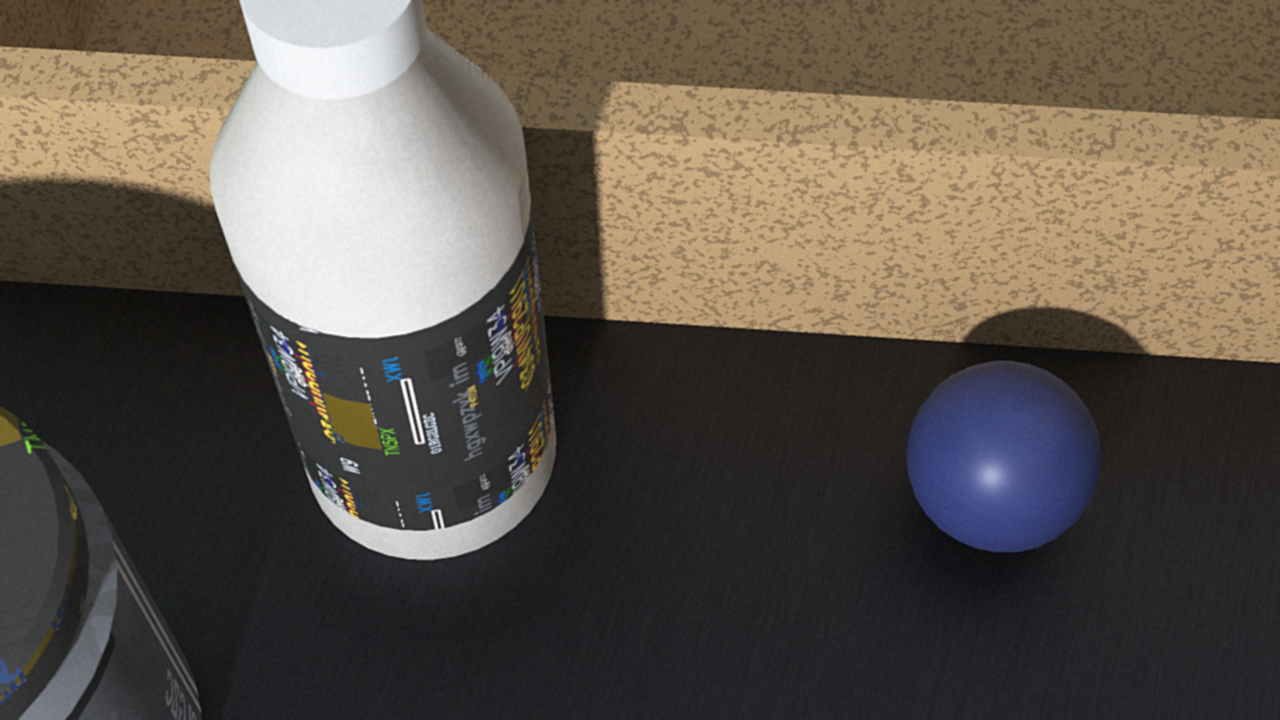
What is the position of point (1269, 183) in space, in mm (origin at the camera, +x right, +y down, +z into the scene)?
(134, -38, 411)

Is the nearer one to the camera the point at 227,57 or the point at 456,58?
the point at 456,58

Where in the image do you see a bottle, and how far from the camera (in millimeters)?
[390, 272], 349 millimeters

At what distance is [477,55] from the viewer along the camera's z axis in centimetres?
52.1

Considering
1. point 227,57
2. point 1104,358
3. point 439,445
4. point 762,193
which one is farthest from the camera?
point 227,57

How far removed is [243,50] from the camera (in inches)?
20.59

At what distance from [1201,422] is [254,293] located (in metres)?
0.23

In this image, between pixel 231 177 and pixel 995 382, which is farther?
pixel 995 382

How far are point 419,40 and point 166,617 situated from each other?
172 millimetres

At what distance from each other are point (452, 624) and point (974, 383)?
0.13 metres

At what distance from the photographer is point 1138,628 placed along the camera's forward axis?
43.5 centimetres

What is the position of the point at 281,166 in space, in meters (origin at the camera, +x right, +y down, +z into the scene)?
(-0.063, -0.034, 0.341)

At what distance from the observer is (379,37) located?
31.9cm

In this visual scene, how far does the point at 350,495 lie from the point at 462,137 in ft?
0.36

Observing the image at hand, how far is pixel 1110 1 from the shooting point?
52.7 cm

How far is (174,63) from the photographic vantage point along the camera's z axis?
1.403 feet

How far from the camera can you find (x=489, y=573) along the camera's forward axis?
44.5 cm

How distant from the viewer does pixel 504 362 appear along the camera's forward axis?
393 millimetres
